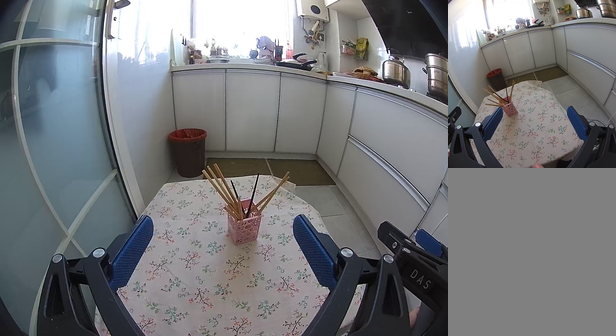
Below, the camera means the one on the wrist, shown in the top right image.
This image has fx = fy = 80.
Q: I want to know how far the surface at (507, 98) is from the camera.
A: 44.0 cm
Q: I want to know how far the surface at (583, 110) is from the camera.
A: 61.3 cm
Q: I want to know how far the surface at (570, 149) is from the camera.
A: 22.4 cm
Q: I want to know how far the surface at (491, 112) is from the camera.
A: 50.4 cm
